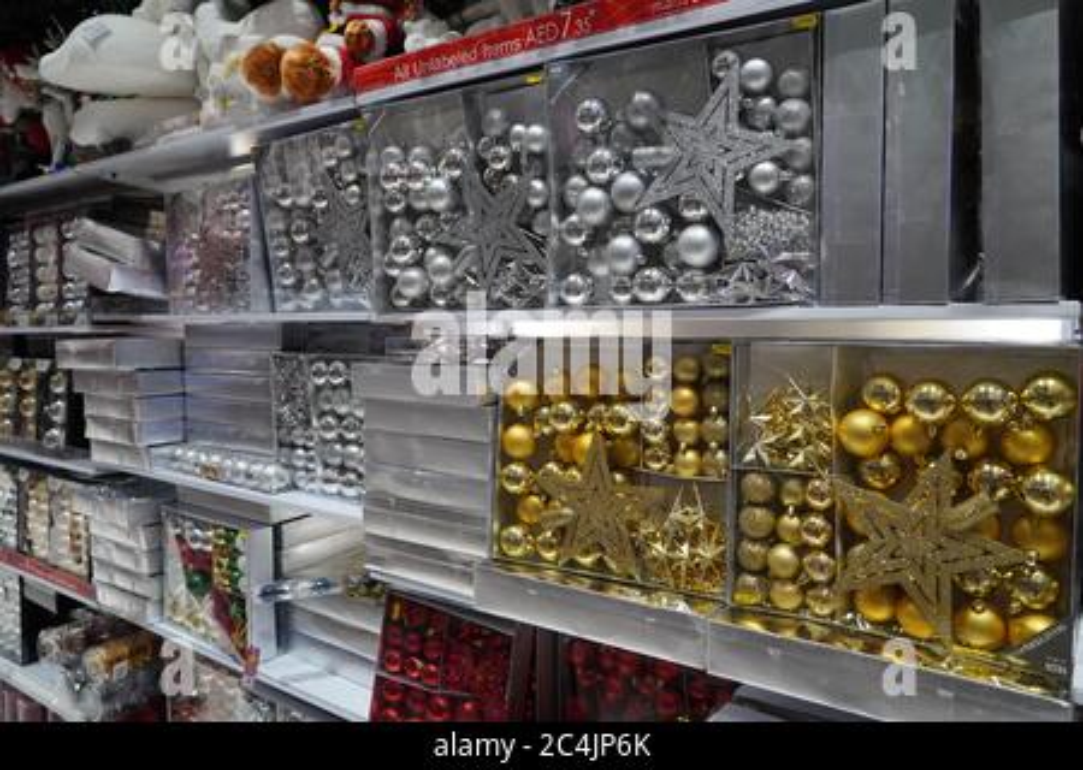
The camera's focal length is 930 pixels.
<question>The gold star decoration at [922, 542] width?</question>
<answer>22.3 cm.</answer>
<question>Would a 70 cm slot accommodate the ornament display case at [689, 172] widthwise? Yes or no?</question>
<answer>Yes.</answer>
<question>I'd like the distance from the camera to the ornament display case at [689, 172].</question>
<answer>113.8 cm.</answer>
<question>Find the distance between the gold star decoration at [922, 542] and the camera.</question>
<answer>104.5 cm.</answer>
